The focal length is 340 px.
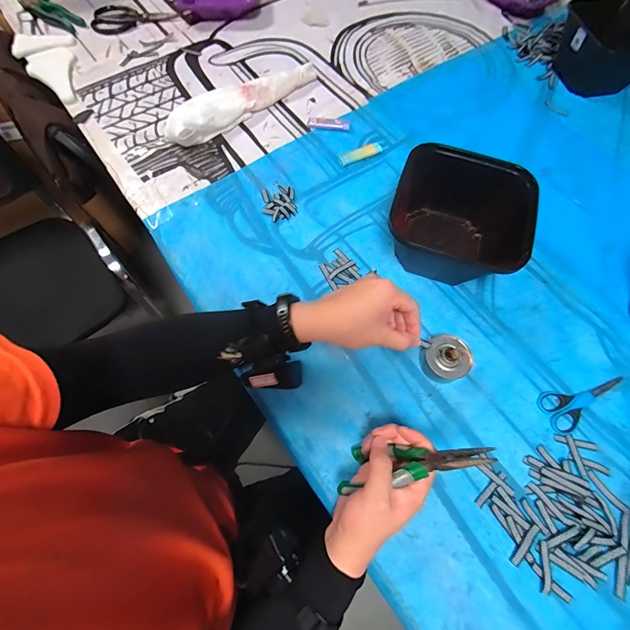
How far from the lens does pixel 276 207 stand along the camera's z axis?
0.560m

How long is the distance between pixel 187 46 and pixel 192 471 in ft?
2.979

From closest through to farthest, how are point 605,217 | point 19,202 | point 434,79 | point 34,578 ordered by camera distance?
point 34,578
point 605,217
point 434,79
point 19,202

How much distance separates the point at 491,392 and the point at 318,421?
0.237 meters

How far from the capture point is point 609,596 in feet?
1.202

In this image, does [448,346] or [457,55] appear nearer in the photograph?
[448,346]

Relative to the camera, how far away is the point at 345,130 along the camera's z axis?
2.101ft

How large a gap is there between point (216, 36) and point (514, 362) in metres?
0.934

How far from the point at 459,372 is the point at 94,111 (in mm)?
843

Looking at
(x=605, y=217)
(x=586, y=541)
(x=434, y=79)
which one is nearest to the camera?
(x=586, y=541)

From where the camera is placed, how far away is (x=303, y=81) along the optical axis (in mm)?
697

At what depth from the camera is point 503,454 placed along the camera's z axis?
1.402 ft

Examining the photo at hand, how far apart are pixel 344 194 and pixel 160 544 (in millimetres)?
543

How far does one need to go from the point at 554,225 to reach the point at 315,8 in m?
0.776

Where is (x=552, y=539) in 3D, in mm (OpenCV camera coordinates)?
(277, 262, 395)

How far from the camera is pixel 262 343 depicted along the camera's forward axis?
1.206 ft

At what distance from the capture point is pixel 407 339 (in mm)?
383

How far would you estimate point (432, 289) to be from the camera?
51.7 centimetres

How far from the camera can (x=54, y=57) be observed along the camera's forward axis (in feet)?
2.545

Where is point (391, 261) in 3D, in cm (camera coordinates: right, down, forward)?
(12.2, -8.5, 53.6)

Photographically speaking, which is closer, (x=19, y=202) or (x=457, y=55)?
(x=457, y=55)

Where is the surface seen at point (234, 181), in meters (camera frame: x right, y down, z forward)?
(-0.141, -0.234, 0.591)

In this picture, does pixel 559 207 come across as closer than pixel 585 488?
No
